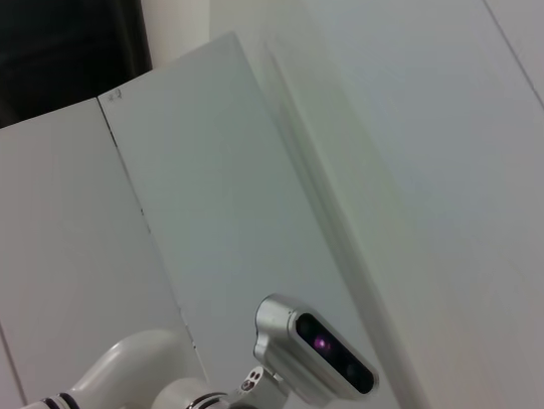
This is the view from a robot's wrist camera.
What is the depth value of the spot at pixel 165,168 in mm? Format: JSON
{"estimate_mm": 1390}
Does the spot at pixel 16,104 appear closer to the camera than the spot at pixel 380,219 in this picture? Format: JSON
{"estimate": false}
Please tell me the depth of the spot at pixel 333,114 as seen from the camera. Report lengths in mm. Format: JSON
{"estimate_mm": 1035}
